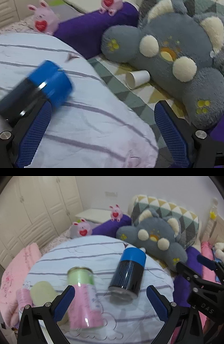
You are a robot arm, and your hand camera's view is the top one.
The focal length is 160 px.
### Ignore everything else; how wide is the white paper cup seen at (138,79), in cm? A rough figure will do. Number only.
7

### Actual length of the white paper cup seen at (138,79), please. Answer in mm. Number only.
106

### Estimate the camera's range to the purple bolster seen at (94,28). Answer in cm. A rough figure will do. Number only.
74

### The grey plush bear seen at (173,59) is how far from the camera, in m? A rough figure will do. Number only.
0.57

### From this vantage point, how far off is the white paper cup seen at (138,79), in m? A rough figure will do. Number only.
0.64

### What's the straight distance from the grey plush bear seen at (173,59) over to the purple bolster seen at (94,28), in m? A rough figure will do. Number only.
0.37

